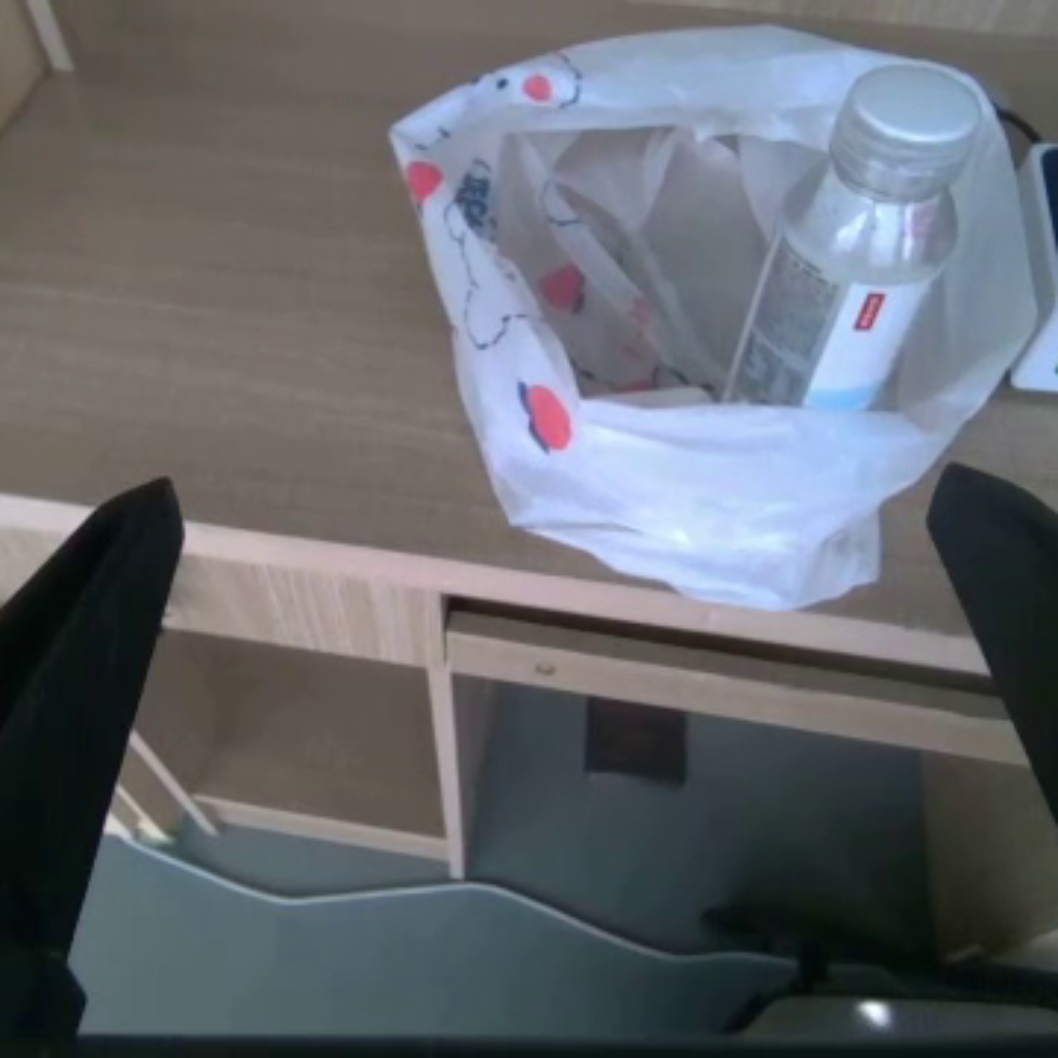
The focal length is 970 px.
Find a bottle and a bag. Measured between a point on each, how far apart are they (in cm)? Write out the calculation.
Bottle: pixel (862, 245), depth ≈ 30.7 cm
Bag: pixel (601, 166), depth ≈ 54.6 cm
Offset across the image ≈ 13.0 cm
Depth offset = 54.6 - 30.7 = 23.9 cm
Straight-line distance = sqrt(offset across the image^2 + depth offset^2) = sqrt(13.0^2 + 23.9^2) = 27.2 cm
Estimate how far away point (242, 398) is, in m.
0.477
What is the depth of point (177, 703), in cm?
90.7
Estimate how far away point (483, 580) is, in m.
0.428
